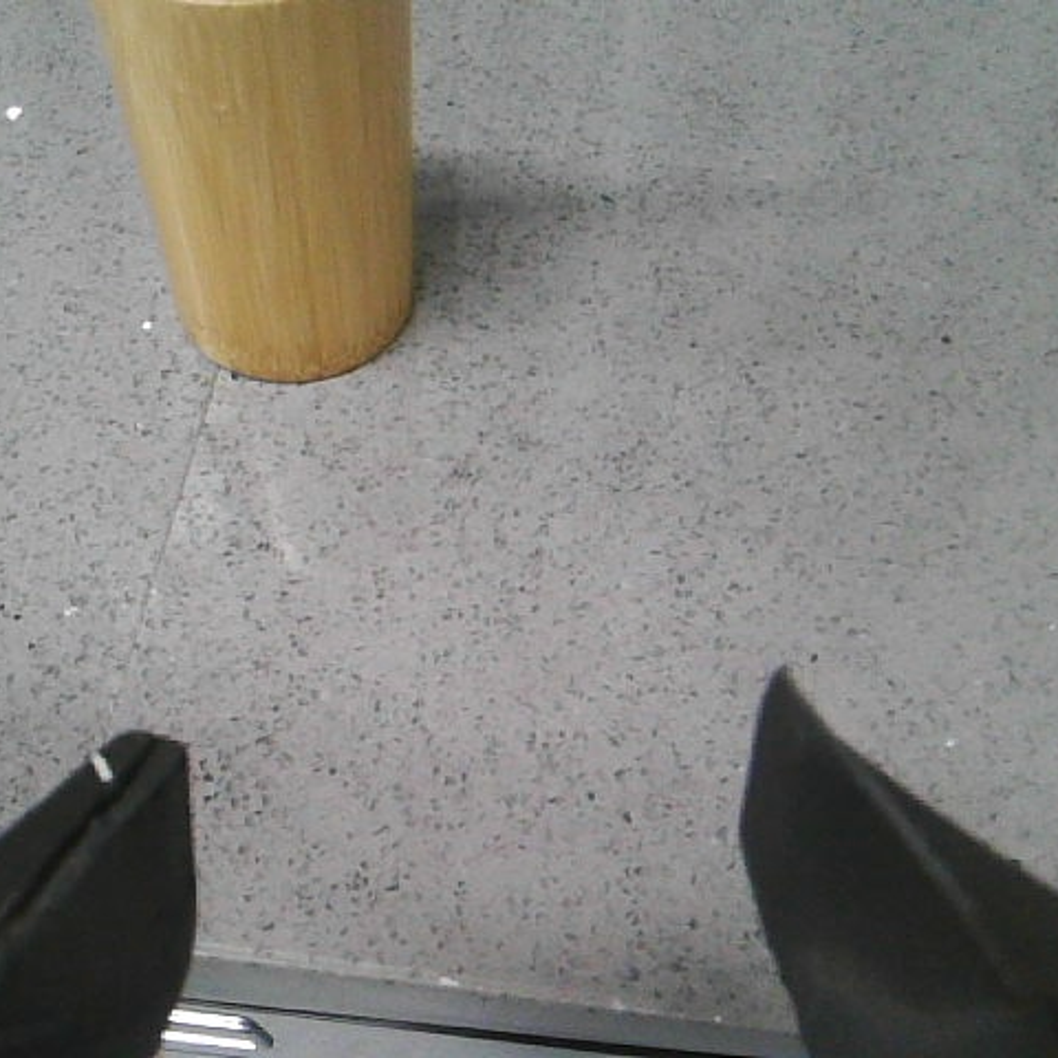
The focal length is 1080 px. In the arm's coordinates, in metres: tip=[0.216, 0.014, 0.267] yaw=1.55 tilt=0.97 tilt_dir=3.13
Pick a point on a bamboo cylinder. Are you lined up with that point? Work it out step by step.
Bamboo cylinder: at (267, 109)
Going straight down, the gripper lands at: (483, 1050)
Offset right in the picture ≈ -0.046 m
Offset up in the picture ≈ 0.192 m
Picture right, in the arm's axes = (cos(yaw), sin(yaw)) = (cos(1.55), sin(1.55)) = (0.021, 1.000)
Picture up, in the arm's axes = (-sin(yaw), cos(yaw)) = (-1.000, 0.021)
Move = offset right × picture right + offset up × picture up = -0.046 × (0.021, 1.000) + 0.192 × (-1.000, 0.021) = (-0.193, -0.042) m
Target = tip + move = (0.216, 0.014) + (-0.193, -0.042) = (0.023, -0.028) m
Distance to move = √((-0.193)² + (-0.042)²) = 0.198 m
Lined up (within 0.02 m)? 0.198 ≥ 0.02, so no
